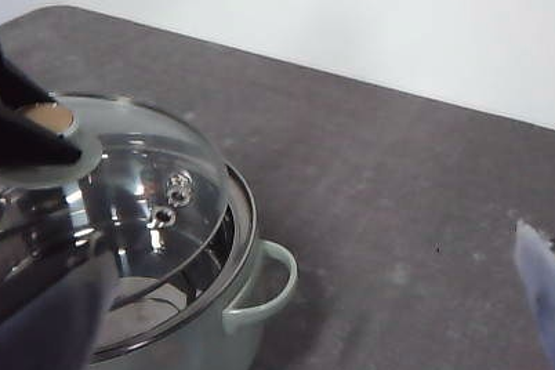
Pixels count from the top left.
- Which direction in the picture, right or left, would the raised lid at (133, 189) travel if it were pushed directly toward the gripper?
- Right
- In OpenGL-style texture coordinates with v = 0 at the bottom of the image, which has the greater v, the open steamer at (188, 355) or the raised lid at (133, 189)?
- The raised lid
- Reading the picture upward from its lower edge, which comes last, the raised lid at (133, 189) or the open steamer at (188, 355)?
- The raised lid
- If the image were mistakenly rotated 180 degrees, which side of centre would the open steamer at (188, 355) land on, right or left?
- Right
